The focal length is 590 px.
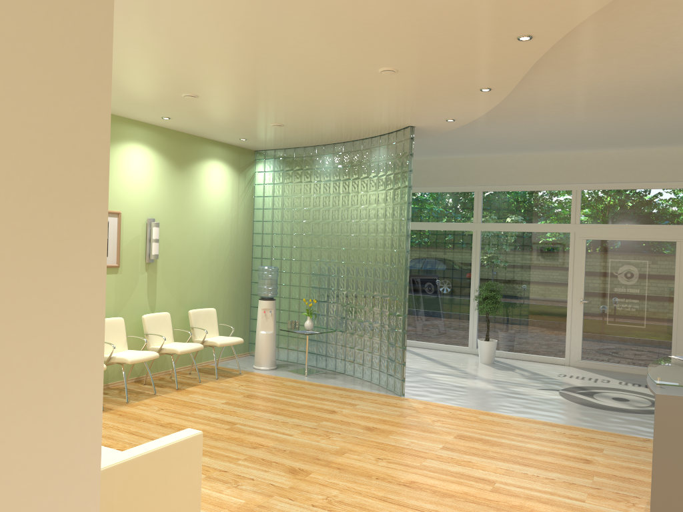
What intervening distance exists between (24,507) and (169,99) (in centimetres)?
507

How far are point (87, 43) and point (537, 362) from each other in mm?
9250

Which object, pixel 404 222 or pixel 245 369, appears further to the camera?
pixel 245 369

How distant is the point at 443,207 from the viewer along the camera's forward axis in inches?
428

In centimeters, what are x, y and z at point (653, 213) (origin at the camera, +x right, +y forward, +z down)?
(485, 918, -66)

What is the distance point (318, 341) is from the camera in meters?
8.89

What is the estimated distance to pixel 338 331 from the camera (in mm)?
8602

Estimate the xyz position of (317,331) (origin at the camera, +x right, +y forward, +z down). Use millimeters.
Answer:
(-340, 8487, 1077)

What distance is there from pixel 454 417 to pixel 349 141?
162 inches

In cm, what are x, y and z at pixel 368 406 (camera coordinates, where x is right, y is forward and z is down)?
(31, 685, 174)

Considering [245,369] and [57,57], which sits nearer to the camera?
[57,57]

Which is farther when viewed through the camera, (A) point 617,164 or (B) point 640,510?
(A) point 617,164

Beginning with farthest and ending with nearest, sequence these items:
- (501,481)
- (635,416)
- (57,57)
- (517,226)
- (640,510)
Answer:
1. (517,226)
2. (635,416)
3. (501,481)
4. (640,510)
5. (57,57)

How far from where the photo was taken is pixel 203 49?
15.2 feet

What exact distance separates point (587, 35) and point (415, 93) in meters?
1.71

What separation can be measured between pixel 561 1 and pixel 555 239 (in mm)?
6862

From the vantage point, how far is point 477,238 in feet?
34.5

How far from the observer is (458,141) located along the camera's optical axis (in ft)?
29.6

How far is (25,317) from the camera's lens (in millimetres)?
2006

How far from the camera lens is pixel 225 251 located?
9.09 metres

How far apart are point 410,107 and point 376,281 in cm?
255

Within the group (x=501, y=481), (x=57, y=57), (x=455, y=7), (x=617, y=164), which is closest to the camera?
(x=57, y=57)

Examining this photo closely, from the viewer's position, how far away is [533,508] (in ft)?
14.0
